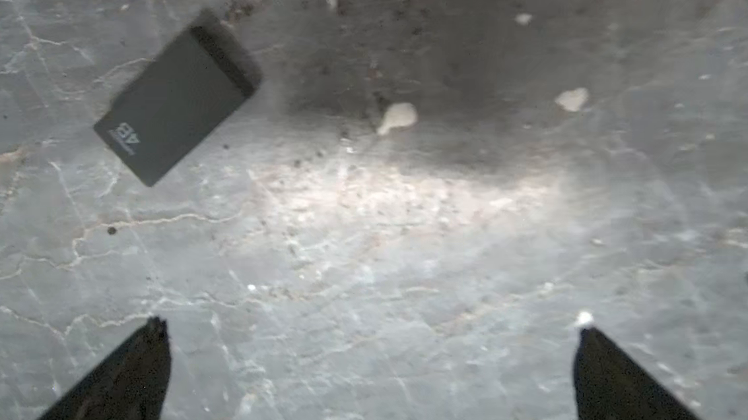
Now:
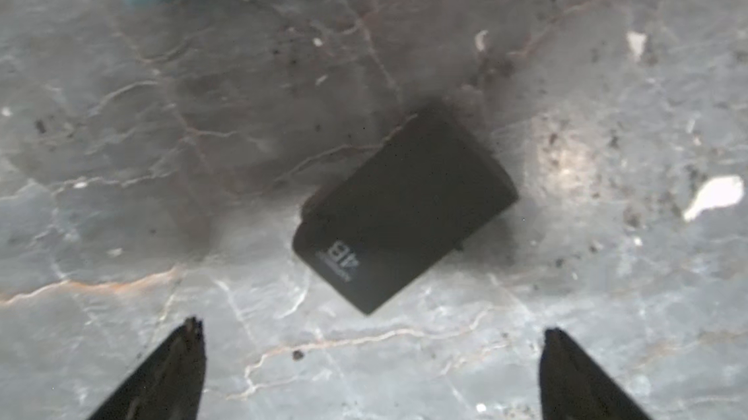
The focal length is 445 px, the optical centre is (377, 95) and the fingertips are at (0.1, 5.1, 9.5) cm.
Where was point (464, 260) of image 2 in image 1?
[230, 157]
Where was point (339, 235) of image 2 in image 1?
[125, 118]
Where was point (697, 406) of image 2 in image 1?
[409, 295]
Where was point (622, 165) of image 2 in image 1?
[332, 89]
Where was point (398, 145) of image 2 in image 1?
[168, 55]
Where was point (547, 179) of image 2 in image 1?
[282, 96]
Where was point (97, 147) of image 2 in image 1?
out of view
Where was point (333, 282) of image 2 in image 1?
[121, 156]
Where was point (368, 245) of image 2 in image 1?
[145, 128]
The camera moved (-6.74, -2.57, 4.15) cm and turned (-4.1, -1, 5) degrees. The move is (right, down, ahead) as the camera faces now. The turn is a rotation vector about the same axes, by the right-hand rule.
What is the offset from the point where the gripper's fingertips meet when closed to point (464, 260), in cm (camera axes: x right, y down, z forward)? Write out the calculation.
Match in image 1: (230, 157)
Lens distortion: small
Corrected for the turn = (230, 157) rotated by (4.1, 1, -5) degrees = (244, 137)
Disparity in x = 244 − 464 = -220 px
Pixels from centre = 244 − 377 = -133 px
Depth = (focal length × move right − pixels from centre × move ahead) / disparity = (445 × (-6.74) − (-133) × 4.15) / (-220) = (-2999.3 − (-551.95)) / (-220) = -2447.35 / (-220) = 11.1 cm
Right of the camera ≈ 2.2 cm
Down from the camera ≈ 3.9 cm
From the fingertips = (right, down, depth) − fingertips = (2.2, 3.9, 11.1) − (0.1, 5.1, 9.5) = (2.1, -1.2, 1.6) cm
Between the fingers? no
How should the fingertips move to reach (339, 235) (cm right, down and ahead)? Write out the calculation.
Match in image 1: (125, 118)
Lens distortion: small
Corrected for the turn = (125, 118) rotated by (4.1, 1, -5) degrees = (137, 107)
Disparity in x = 137 − 339 = -202 px
Pixels from centre = 137 − 377 = -240 px
Depth = (focal length × move right − pixels from centre × move ahead) / disparity = (445 × (-6.74) − (-240) × 4.15) / (-202) = (-2999.3 − (-996)) / (-202) = -2003.3 / (-202) = 9.9 cm
Right of the camera ≈ -0.9 cm
Down from the camera ≈ 2.9 cm
From the fingertips = (right, down, depth) − fingertips = (-0.9, 2.9, 9.9) − (0.1, 5.1, 9.5) = (-1.0, -2.2, 0.4) cm
Between the fingers? maybe
